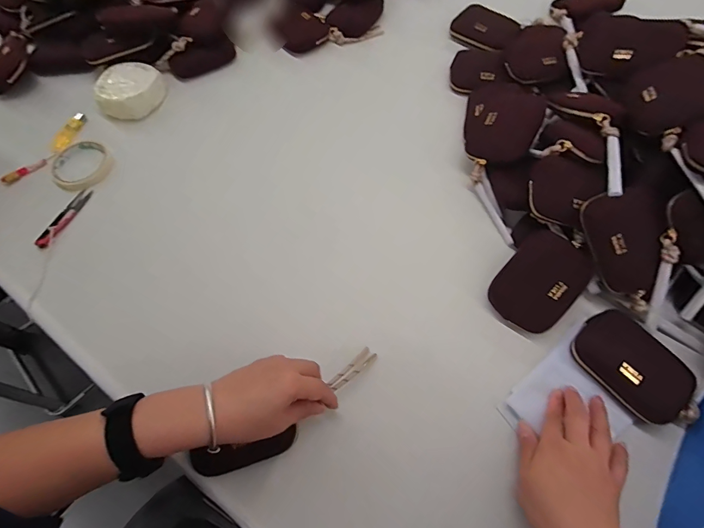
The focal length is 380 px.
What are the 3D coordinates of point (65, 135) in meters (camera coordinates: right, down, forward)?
(-0.475, -0.213, 0.622)

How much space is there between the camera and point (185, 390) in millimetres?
336

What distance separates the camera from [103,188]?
579 millimetres

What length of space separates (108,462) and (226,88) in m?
0.593

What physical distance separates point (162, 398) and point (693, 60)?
2.393ft

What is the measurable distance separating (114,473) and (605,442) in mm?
448

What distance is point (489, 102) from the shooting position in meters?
0.571

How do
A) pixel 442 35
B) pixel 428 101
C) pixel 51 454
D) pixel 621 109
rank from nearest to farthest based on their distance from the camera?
pixel 51 454
pixel 621 109
pixel 428 101
pixel 442 35

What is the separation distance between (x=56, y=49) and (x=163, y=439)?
2.552ft

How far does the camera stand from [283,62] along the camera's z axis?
0.684m

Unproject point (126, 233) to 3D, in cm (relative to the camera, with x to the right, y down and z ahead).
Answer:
(-35.0, -4.7, 58.2)

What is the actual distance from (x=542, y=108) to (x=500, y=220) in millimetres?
166

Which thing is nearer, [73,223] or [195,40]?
[73,223]

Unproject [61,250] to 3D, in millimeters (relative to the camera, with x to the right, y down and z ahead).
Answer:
(-417, -20, 538)

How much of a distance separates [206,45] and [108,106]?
0.671 ft

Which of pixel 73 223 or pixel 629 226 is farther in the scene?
pixel 73 223

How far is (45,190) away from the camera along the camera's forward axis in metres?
0.569

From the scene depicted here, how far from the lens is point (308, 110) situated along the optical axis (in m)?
0.657

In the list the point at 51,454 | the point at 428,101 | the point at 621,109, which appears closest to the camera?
the point at 51,454

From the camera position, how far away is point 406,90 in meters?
0.654

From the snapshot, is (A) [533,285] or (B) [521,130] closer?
(A) [533,285]

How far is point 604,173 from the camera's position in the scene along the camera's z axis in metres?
0.456

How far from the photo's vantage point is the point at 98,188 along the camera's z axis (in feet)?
1.894
